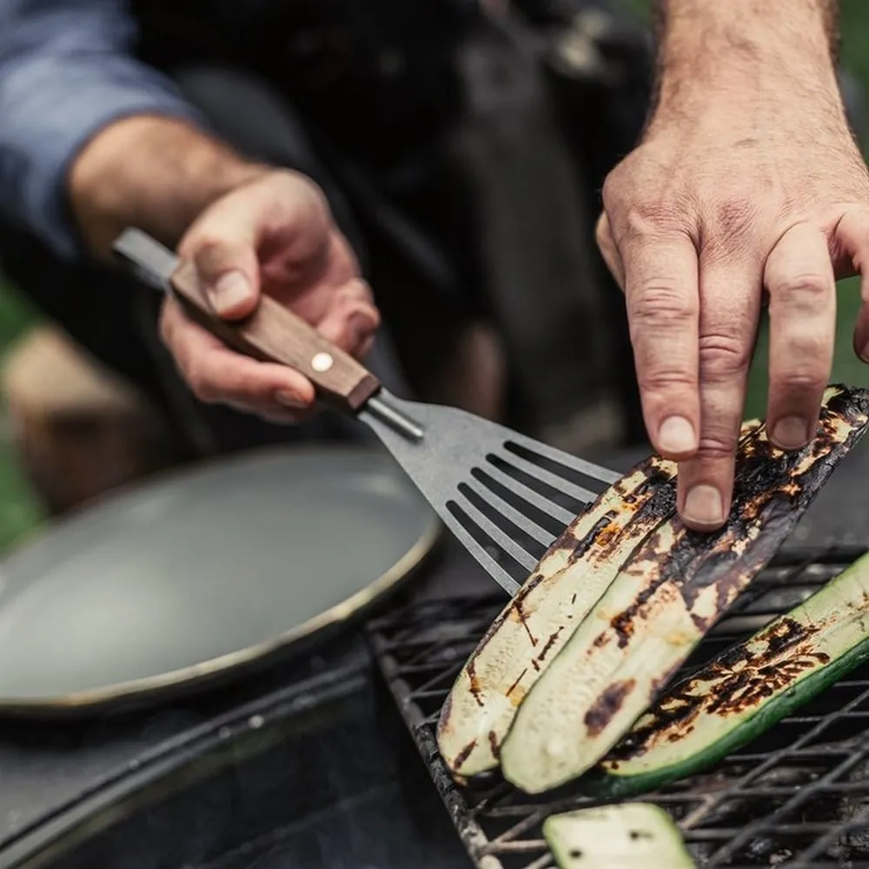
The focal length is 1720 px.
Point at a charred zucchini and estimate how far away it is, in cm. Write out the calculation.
Pixel: (552, 613)
Edge pixels: (442, 756), (755, 420)
Span in the image = sqrt((755 - 442)^2 + (756 - 420)^2) = 459 px
Physical span: about 16.8 cm
Depth = focal length * physical span / span in the image = 1720 * 16.8 / 459 = 63.0 cm
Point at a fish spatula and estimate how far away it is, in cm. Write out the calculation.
Pixel: (416, 434)
Edge pixels: (117, 239), (562, 527)
Span in the image = sqrt((562 - 117)^2 + (527 - 239)^2) = 530 px
Physical span: about 22.2 cm
Depth = focal length * physical span / span in the image = 1720 * 22.2 / 530 = 72.0 cm
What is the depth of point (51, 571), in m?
0.872
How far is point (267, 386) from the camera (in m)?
0.748
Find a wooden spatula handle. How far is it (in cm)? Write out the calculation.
Pixel: (281, 342)
Edge pixels: (172, 281), (372, 393)
Span in the image = sqrt((372 - 172)^2 + (393 - 281)^2) = 229 px
Physical span: about 10.1 cm
Depth = focal length * physical span / span in the image = 1720 * 10.1 / 229 = 75.9 cm
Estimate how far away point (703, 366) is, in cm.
60.9
